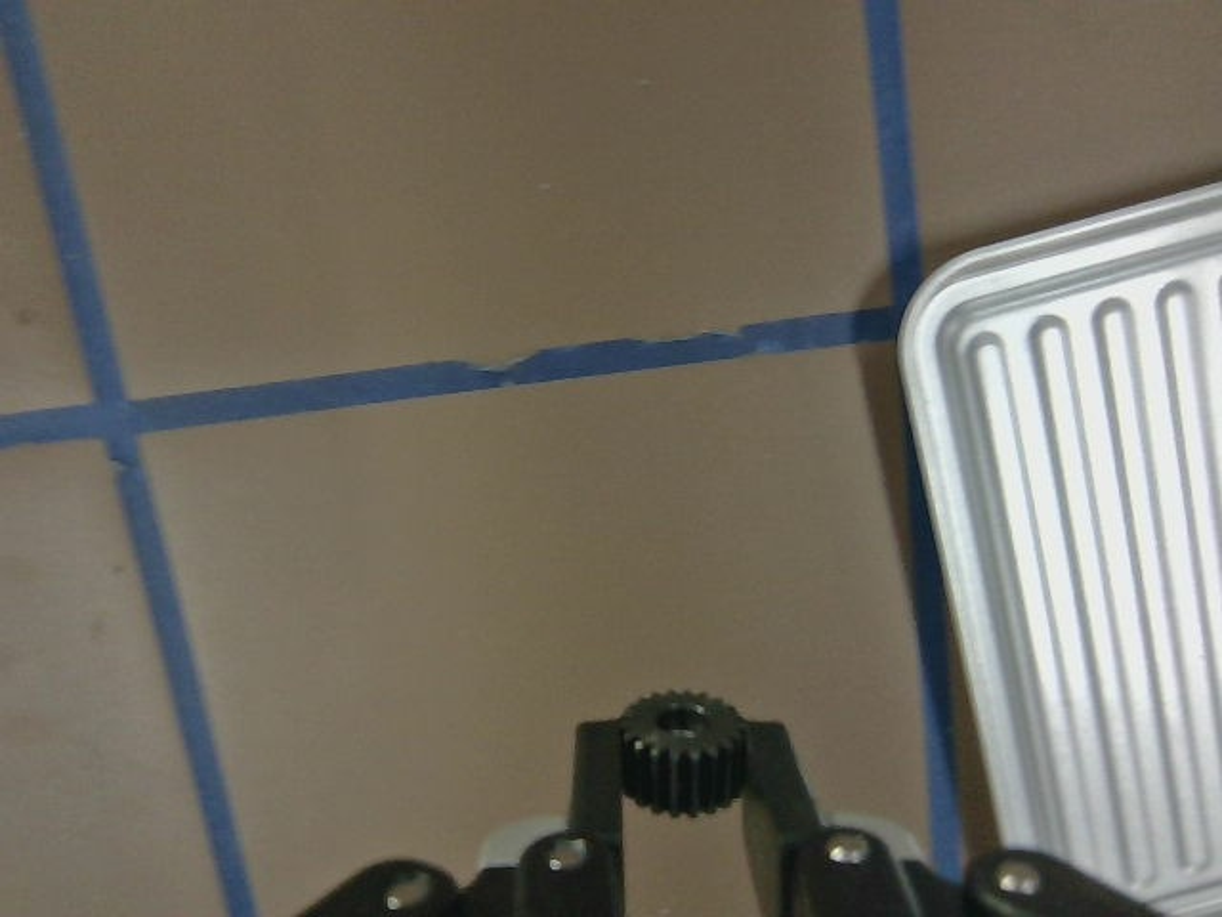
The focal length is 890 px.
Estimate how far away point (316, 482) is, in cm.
27.1
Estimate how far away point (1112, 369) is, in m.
0.272
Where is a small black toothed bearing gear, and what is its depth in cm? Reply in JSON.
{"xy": [680, 736], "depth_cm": 14.6}
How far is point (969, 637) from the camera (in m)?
0.284
